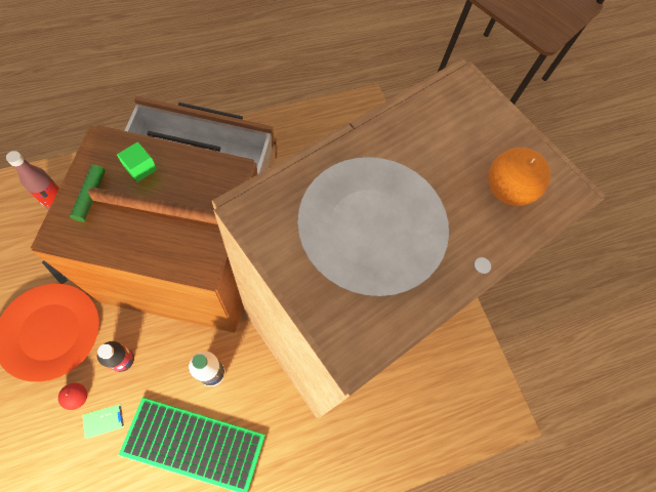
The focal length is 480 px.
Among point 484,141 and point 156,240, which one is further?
point 156,240

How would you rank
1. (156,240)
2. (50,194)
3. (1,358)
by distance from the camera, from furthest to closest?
(50,194) → (1,358) → (156,240)

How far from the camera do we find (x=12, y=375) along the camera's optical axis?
1.118 metres

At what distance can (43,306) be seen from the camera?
3.917 ft

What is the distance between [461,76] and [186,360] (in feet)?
2.898

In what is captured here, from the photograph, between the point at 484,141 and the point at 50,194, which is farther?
the point at 50,194

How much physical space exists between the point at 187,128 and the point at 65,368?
2.101ft

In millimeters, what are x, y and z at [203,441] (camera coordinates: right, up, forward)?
(-283, -444, 1097)

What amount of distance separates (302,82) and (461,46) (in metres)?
0.854

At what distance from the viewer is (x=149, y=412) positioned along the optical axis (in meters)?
1.114

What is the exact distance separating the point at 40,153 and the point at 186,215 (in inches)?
59.58

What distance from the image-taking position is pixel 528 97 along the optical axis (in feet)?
7.775

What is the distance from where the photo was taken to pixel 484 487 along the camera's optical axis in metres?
1.691

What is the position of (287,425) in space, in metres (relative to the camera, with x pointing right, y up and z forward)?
(-0.096, -0.425, 1.140)

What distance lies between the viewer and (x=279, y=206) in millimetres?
684

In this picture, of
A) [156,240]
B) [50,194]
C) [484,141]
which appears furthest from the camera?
[50,194]

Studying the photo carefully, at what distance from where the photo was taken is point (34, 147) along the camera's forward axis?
205.0 cm

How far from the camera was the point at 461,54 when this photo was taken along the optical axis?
2.441 meters

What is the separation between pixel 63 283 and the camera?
1.223 metres

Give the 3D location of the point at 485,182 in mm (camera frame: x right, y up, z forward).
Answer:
(237, 95, 727)

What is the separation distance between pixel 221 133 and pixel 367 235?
64.7 centimetres

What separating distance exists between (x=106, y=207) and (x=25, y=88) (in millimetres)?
1665

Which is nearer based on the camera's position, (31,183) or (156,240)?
(156,240)
